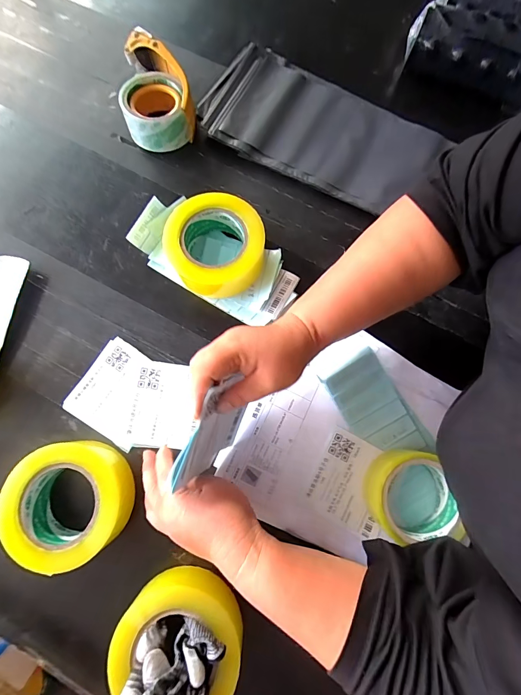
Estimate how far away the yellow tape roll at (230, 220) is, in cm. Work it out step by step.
Edge pixels: (213, 192), (213, 298)
Real size ≈ 14.2 cm
Size in pixels = 298 − 192 = 106 px
Focal length ≈ 330 px
Depth = focal length × real size ÷ size in pixels = 330 × 14.2 ÷ 106 = 44.2 cm
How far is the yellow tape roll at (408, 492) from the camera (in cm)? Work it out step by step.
Edge pixels: (364, 500), (454, 500)
Real size ≈ 10.2 cm
Size in pixels = 454 − 364 = 90 px
Depth = focal length × real size ÷ size in pixels = 330 × 10.2 ÷ 90 = 37.4 cm
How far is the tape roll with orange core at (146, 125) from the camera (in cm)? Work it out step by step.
Edge pixels: (144, 72), (163, 153)
Real size ≈ 12.3 cm
Size in pixels = √((163 − 144)² + (153 − 72)²) = 83 px
Depth = focal length × real size ÷ size in pixels = 330 × 12.3 ÷ 83 = 48.9 cm
